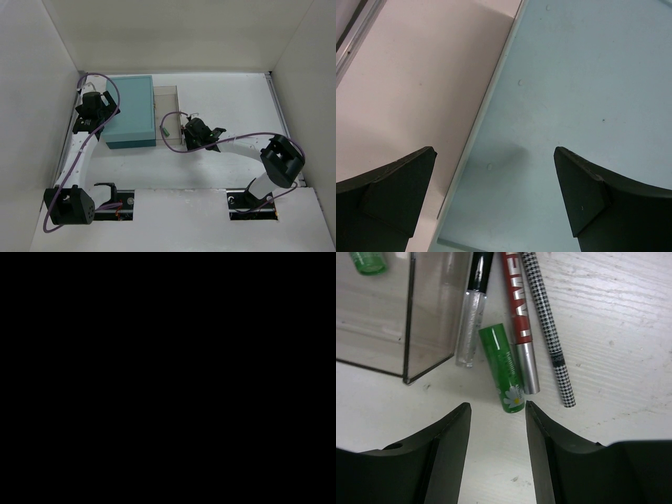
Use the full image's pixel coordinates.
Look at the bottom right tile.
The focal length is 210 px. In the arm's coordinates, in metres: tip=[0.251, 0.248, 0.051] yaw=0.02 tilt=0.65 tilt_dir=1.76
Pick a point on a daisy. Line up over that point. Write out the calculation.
Daisy: at (513, 396)
Where the gripper would land: (499, 402)
Gap right in the picture ≈ 0.011 m
Gap up in the picture ≈ 0.005 m
Picture right, in the arm's axes = (cos(yaw), sin(yaw)) = (cos(0.02), sin(0.02)) = (1.000, 0.020)
Picture up, in the arm's axes = (-sin(yaw), cos(yaw)) = (-0.020, 1.000)
Move = gap right × picture right + gap up × picture up = 0.011 × (1.000, 0.020) + 0.005 × (-0.020, 1.000) = (0.011, 0.005) m
New position = tip + move = (0.251, 0.248) + (0.011, 0.005) = (0.262, 0.253) m
Distance to move = √(0.011² + 0.005²) = 0.012 m
Lined up before moving (within 0.02 m)? 0.012 < 0.02, so yes
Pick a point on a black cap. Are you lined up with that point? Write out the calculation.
Black cap: at (480, 273)
Where the gripper would land: (499, 402)
Gap right in the picture ≈ -0.011 m
Gap up in the picture ≈ 0.091 m
Picture right, in the arm's axes = (cos(yaw), sin(yaw)) = (cos(0.02), sin(0.02)) = (1.000, 0.020)
Picture up, in the arm's axes = (-sin(yaw), cos(yaw)) = (-0.020, 1.000)
Move = gap right × picture right + gap up × picture up = -0.011 × (1.000, 0.020) + 0.091 × (-0.020, 1.000) = (-0.013, 0.091) m
New position = tip + move = (0.251, 0.248) + (-0.013, 0.091) = (0.238, 0.339) m
Distance to move = √((-0.013)² + 0.091²) = 0.092 m
Lined up (within 0.02 m)? 0.092 ≥ 0.02, so no
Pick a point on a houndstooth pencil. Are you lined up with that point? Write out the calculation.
Houndstooth pencil: at (548, 330)
Where the gripper would land: (499, 402)
Gap right in the picture ≈ 0.036 m
Gap up in the picture ≈ 0.052 m
Picture right, in the arm's axes = (cos(yaw), sin(yaw)) = (cos(0.02), sin(0.02)) = (1.000, 0.020)
Picture up, in the arm's axes = (-sin(yaw), cos(yaw)) = (-0.020, 1.000)
Move = gap right × picture right + gap up × picture up = 0.036 × (1.000, 0.020) + 0.052 × (-0.020, 1.000) = (0.035, 0.053) m
New position = tip + move = (0.251, 0.248) + (0.035, 0.053) = (0.286, 0.301) m
Distance to move = √(0.035² + 0.053²) = 0.064 m
Lined up (within 0.02 m)? 0.064 ≥ 0.02, so no
